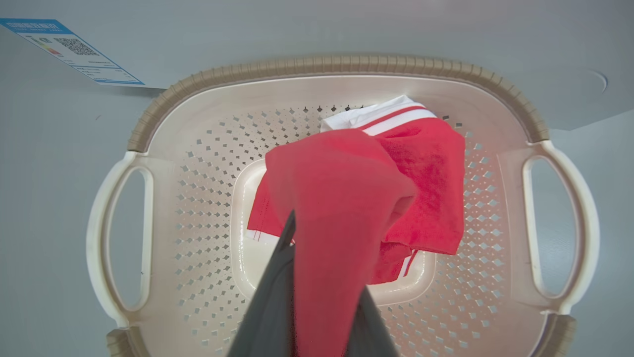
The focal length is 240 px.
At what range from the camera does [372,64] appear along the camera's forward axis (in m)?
0.166

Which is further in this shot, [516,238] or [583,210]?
[516,238]

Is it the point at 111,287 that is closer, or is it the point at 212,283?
the point at 111,287

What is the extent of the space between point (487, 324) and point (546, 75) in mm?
214

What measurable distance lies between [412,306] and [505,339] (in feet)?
0.336

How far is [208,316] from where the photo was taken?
0.205m

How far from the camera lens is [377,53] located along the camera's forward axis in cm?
17.6

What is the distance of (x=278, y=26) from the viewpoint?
0.157 meters

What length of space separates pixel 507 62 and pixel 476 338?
22.8 centimetres

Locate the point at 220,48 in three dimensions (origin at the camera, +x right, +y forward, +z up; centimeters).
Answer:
(-7.2, 17.8, 10.7)

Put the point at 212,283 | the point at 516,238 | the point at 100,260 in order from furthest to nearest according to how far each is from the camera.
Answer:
the point at 212,283
the point at 516,238
the point at 100,260

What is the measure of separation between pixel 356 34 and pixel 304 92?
0.053 metres

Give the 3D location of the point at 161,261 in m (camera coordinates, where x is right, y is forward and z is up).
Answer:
(-0.120, 0.186, -0.054)

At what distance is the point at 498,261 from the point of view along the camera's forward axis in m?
0.192

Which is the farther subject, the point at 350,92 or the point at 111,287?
the point at 350,92

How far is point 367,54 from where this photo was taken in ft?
0.577

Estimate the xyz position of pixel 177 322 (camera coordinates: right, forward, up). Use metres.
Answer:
(-0.107, 0.184, -0.101)

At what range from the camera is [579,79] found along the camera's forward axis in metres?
0.191

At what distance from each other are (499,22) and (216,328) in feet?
1.022

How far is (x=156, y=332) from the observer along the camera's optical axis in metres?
0.168

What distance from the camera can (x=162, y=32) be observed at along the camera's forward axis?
163 mm

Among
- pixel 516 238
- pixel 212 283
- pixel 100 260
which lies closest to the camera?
pixel 100 260

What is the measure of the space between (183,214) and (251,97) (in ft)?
0.378
